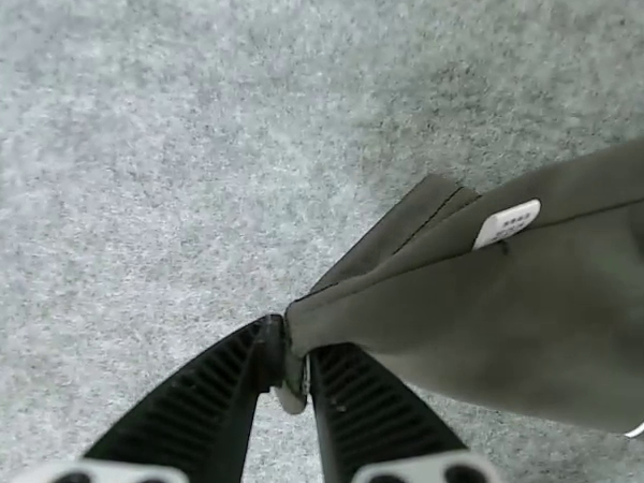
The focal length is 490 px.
Could you estimate how far the spot at x=404, y=38 is from the camera? In inches, please. Digits only. Answer: 6.4
What's the range from the camera to the spot at x=493, y=89? In inches, please. Digits only. Answer: 6.7
Between the spot at x=396, y=133 and the spot at x=106, y=473, which is at greater depth? Answer: spot at x=396, y=133
depth of the spot at x=415, y=419
In inches, please. Digits only. Answer: 3.5
What's the depth to the spot at x=56, y=193? In inches, please. Digits only. Answer: 7.2
